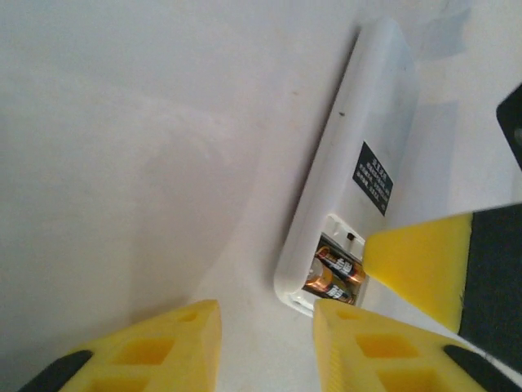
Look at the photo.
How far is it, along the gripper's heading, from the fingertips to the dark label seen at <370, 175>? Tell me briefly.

The dark label seen at <370, 175>: 6 cm.

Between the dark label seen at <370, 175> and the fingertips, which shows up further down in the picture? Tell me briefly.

In the picture, the fingertips appear further down.

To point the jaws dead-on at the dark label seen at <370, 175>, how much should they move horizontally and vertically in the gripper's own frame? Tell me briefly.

Go 4 cm right and 2 cm up.

